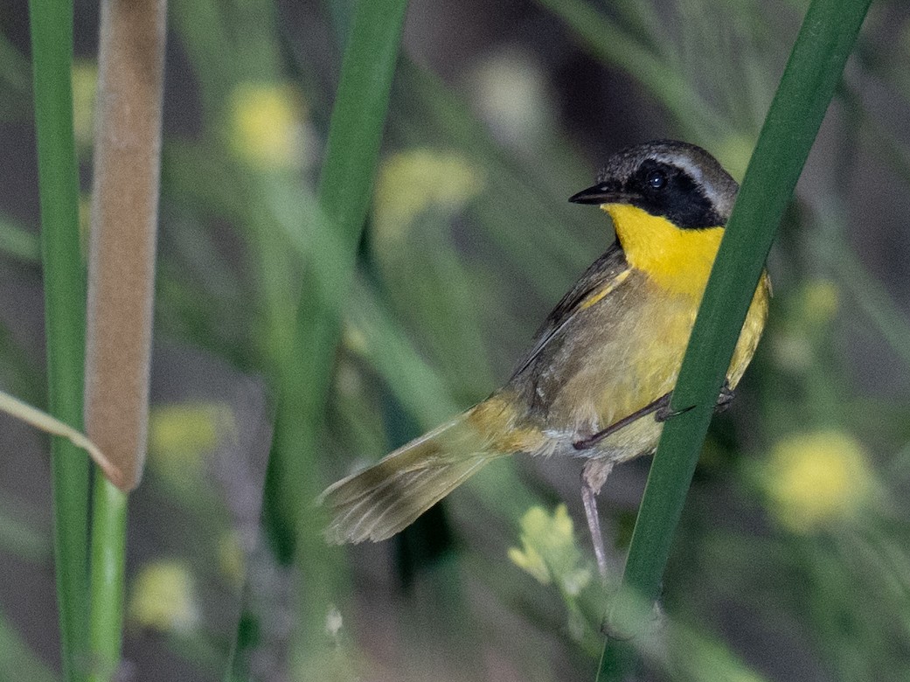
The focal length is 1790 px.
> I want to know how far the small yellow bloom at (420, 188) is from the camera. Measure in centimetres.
Looks like 49.1 cm.
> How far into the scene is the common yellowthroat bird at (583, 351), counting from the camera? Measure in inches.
The common yellowthroat bird at (583, 351) sits about 14.8 in away.
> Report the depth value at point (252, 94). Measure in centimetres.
Roughly 51.2 cm.
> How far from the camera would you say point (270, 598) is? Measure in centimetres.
It's 31.2 cm away.
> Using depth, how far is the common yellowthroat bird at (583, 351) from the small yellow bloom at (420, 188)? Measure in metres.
Roughly 0.129 m in a straight line.
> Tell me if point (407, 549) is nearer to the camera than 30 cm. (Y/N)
N
